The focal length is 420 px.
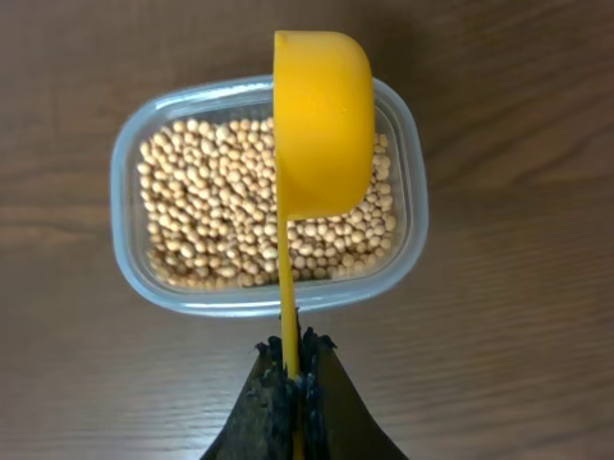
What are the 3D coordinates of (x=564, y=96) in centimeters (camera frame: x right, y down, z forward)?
(16.9, -8.8, 28.1)

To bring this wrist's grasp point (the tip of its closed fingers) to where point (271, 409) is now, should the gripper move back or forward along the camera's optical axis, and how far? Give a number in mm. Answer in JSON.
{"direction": "back", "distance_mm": 26}

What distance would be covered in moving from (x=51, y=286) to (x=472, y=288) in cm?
28.7

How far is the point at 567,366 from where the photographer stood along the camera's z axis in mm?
260

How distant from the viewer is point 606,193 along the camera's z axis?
27.2 centimetres

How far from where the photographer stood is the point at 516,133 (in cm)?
27.9

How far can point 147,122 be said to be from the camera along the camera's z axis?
0.22m

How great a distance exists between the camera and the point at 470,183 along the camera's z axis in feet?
0.91

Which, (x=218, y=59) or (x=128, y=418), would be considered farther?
(x=218, y=59)

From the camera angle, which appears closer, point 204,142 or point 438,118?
point 204,142

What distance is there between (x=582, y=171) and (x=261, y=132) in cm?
20.7

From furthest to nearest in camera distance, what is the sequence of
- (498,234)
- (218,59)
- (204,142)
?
(218,59), (498,234), (204,142)

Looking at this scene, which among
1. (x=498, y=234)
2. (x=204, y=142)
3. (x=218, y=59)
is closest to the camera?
(x=204, y=142)

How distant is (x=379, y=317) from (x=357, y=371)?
3.7cm

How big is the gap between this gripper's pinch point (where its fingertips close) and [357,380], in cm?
18.7

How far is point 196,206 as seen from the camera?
232mm

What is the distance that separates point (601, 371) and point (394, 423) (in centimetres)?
12.8

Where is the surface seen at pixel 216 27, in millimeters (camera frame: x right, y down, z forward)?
(-66, -149, 299)

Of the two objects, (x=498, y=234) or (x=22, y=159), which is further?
(x=22, y=159)

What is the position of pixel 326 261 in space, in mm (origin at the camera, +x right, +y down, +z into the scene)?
(10, 17, 224)

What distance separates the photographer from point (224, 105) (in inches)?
8.66

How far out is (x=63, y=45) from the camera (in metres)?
0.30

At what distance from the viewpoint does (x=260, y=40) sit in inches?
11.64

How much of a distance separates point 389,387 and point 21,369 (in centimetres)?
25.4

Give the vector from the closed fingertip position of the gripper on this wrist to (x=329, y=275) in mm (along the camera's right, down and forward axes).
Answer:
(17, -10, 125)

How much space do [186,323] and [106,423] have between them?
86mm

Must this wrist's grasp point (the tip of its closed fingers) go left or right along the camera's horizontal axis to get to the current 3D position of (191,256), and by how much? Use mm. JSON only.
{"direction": "left", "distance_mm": 58}
